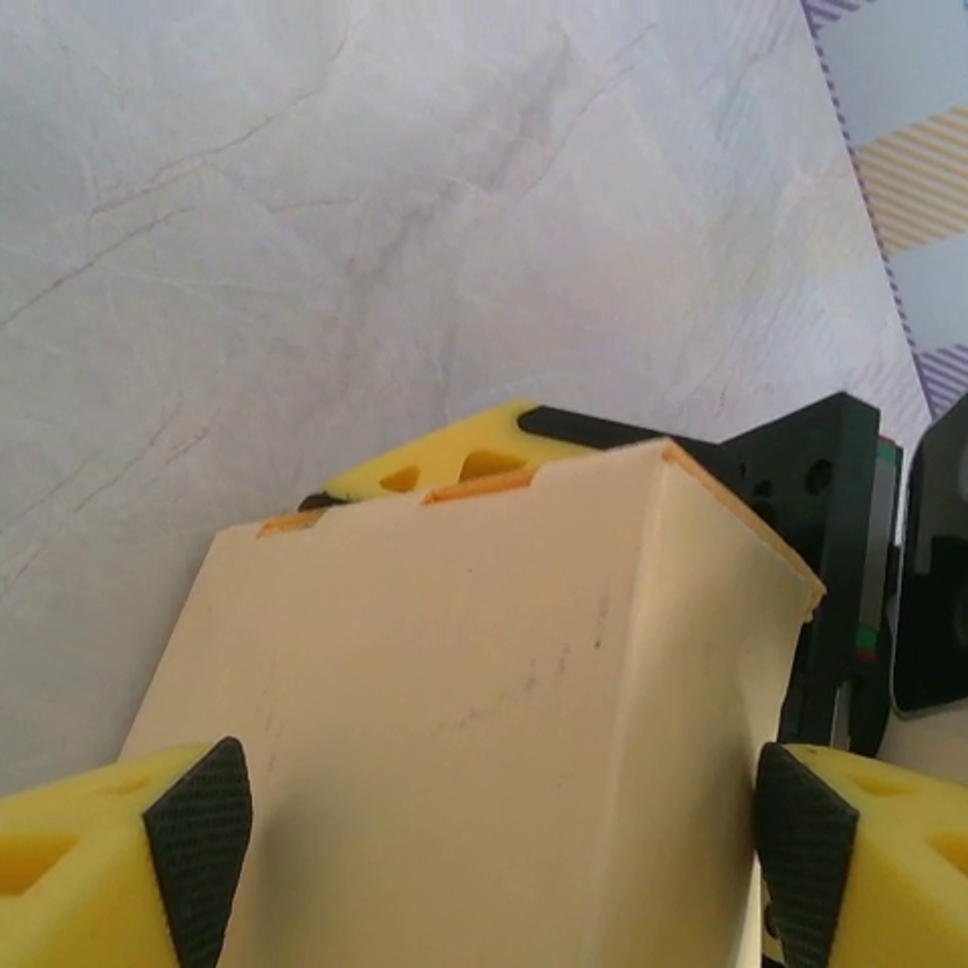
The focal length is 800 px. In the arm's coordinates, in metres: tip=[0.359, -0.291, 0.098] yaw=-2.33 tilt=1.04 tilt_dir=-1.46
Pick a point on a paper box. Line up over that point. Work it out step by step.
Paper box: at (499, 690)
Where the gripper would land: (177, 757)
Error right in the picture ~ -0.007 m (measured parallel to the ground, though from here the point appears right of the landing spot)
Error up in the picture ~ 0.011 m
Picture right, in the arm's axes = (cos(yaw), sin(yaw)) = (cos(-2.33), sin(-2.33)) = (-0.688, -0.725)
Picture up, in the arm's axes = (-sin(yaw), cos(yaw)) = (0.725, -0.688)
Move = error right * picture right + error up * picture up = -0.007 * (-0.688, -0.725) + 0.011 * (0.725, -0.688) = (0.013, -0.002) m
Goal = tip + move = (0.359, -0.291) + (0.013, -0.002) = (0.372, -0.293) m
Length of the move = sqrt(0.013**2 + (-0.002)**2) = 0.013 m
Lined up already (within 0.02 m)? 0.013 < 0.02, so yes
